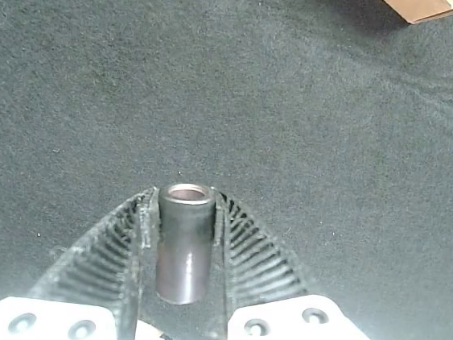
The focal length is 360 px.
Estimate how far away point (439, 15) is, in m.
0.208
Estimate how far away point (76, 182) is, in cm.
22.0
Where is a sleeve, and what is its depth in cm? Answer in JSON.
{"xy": [185, 238], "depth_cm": 12.1}
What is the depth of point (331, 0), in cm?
23.0
